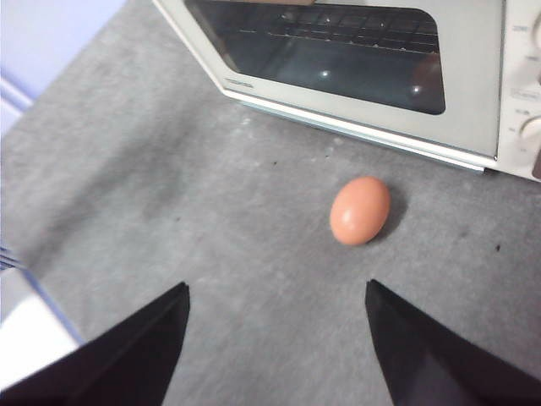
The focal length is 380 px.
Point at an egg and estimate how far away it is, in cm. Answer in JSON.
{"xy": [359, 211], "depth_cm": 29.2}
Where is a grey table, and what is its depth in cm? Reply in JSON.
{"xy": [168, 168], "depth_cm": 46.2}
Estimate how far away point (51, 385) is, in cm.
6.9
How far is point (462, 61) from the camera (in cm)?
21.2
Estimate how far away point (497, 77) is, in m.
0.207
